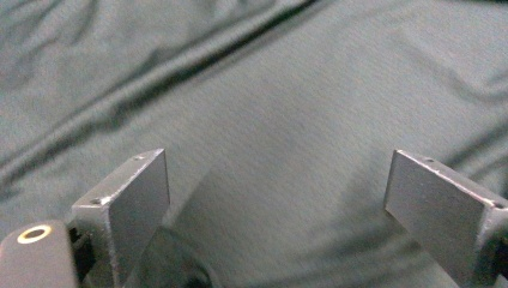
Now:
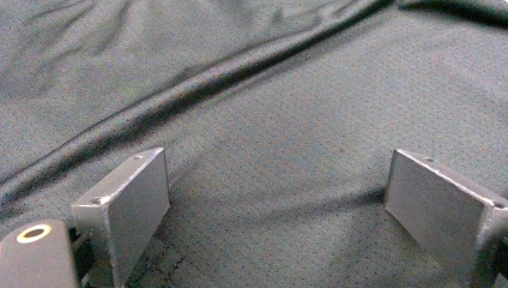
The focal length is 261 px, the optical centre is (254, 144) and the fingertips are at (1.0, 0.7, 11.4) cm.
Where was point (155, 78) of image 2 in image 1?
[131, 64]
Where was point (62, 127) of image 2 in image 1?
[47, 115]
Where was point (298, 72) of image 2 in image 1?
[265, 54]
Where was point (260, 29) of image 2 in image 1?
[226, 9]
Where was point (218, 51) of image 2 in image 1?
[188, 34]
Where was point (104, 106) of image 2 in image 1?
[84, 93]
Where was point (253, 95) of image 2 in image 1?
[225, 80]
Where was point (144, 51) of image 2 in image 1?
[118, 38]
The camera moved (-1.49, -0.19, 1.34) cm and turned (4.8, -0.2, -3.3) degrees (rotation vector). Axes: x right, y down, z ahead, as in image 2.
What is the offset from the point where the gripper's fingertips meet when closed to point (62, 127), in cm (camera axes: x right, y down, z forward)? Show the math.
Match in image 1: (47, 115)
Lens distortion: small
Corrected for the turn = (47, 115) rotated by (-4.8, 0.2, 3.3) degrees = (51, 125)
Parallax in x = 51 - 62 = -11 px
Pixels from centre = 51 - 254 = -203 px
Depth = (focal length * move right - pixels from centre * move ahead) / parallax = (261 * (-1.49) - (-203) * 1.34) / (-11) = (-388.89 - (-272.02)) / (-11) = -116.87 / (-11) = 10.6 cm
Right of the camera = (x - centre x) * depth / focal length = (62 - 254) * 10.6 / 261 = -7.8 cm
Down from the camera = (y - centre y) * depth / focal length = (127 - 144) * 10.6 / 261 = -0.7 cm
From the fingertips = (right, down, depth) - fingertips = (-7.8, -0.7, 10.6) - (1.0, 0.7, 11.4) = (-8.8, -1.4, -0.8) cm
Would the fingertips close on that exact spot? no
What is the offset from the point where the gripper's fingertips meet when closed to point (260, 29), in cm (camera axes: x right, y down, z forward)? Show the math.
Match in image 1: (226, 9)
Lens distortion: small
Corrected for the turn = (226, 9) rotated by (-4.8, 0.2, 3.3) degrees = (235, 34)
Parallax in x = 235 - 260 = -25 px
Pixels from centre = 235 - 254 = -19 px
Depth = (focal length * move right - pixels from centre * move ahead) / parallax = (261 * (-1.49) - (-19) * 1.34) / (-25) = (-388.89 - (-25.46)) / (-25) = -363.43 / (-25) = 14.5 cm
Right of the camera = (x - centre x) * depth / focal length = (260 - 254) * 14.5 / 261 = 0.3 cm
Down from the camera = (y - centre y) * depth / focal length = (29 - 144) * 14.5 / 261 = -6.4 cm
From the fingertips = (right, down, depth) - fingertips = (0.3, -6.4, 14.5) - (1.0, 0.7, 11.4) = (-0.7, -7.1, 3.1) cm
Would the fingertips close on that exact spot? no
